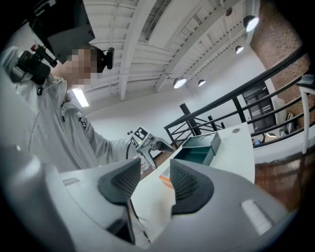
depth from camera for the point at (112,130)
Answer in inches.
88.2 inches

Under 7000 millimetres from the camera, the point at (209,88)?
yes

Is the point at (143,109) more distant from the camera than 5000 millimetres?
no

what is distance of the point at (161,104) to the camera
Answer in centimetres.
323.4 centimetres

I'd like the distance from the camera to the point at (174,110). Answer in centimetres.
346.9 centimetres

